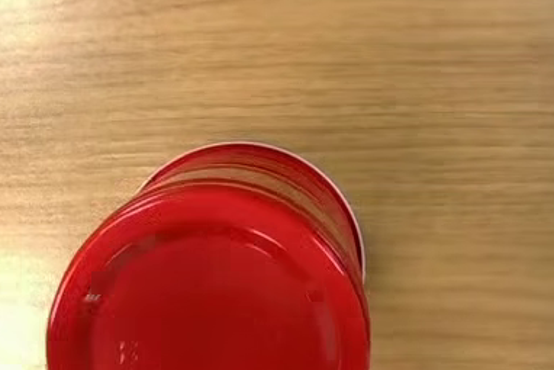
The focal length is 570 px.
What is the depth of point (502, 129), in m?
0.213
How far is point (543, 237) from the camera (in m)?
0.214
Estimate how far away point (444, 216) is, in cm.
21.5
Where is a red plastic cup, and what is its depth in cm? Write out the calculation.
Pixel: (211, 325)
Edge pixels: (48, 326), (369, 326)
Size in the image = 369 − 48 = 321 px
Actual size ≈ 6.0 cm
Distance = focal length × actual size ÷ size in the image = 570 × 6.0 ÷ 321 = 10.7 cm
